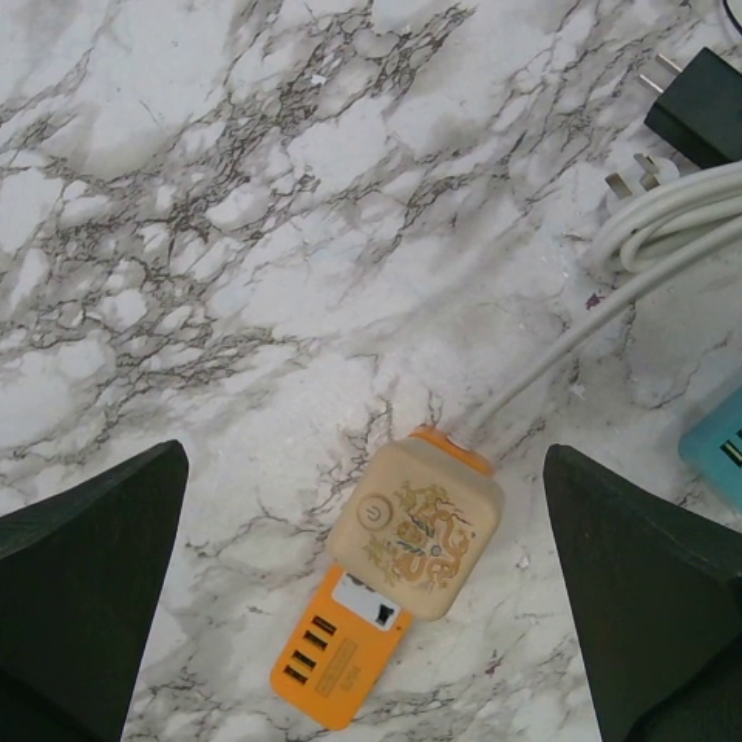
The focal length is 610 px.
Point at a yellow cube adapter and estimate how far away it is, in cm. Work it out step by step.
Location: (415, 526)
Edge pixels: (329, 547), (442, 614)
Apparent size = √((442 − 329)² + (614 − 547)²) = 131 px
Physical size ≈ 5.2 cm
Depth = focal length × physical size ÷ apparent size = 610 × 5.2 ÷ 131 = 24.2 cm
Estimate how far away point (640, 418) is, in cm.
30.9
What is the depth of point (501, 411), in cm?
32.2
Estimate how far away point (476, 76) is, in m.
0.323
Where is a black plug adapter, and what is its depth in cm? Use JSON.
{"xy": [711, 115], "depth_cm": 27.8}
